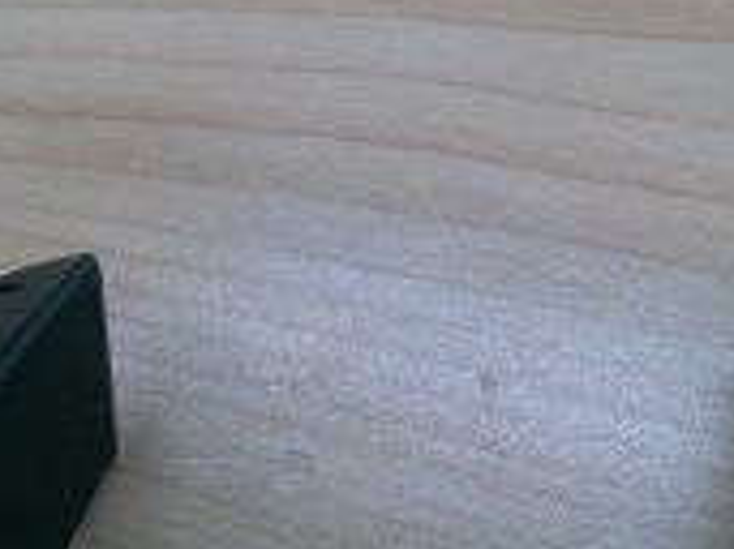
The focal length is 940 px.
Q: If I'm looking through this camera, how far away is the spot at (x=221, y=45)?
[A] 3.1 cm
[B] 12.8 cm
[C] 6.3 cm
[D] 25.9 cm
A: B
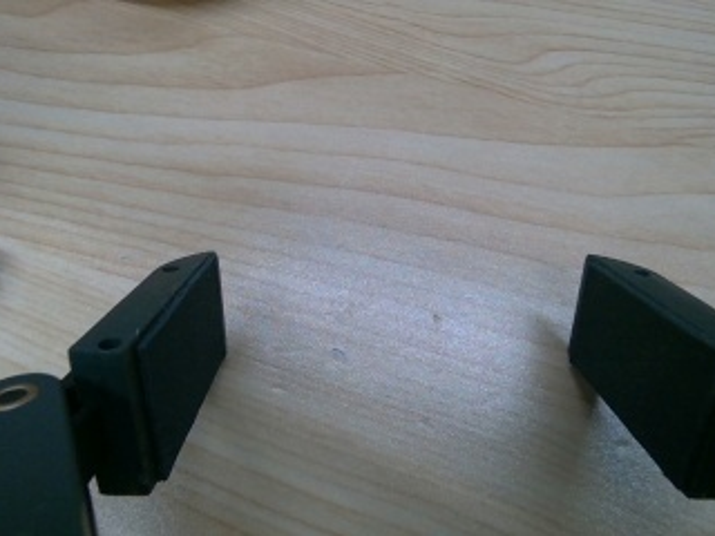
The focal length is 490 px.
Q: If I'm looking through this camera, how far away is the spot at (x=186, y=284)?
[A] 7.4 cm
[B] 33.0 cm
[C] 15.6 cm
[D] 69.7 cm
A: A
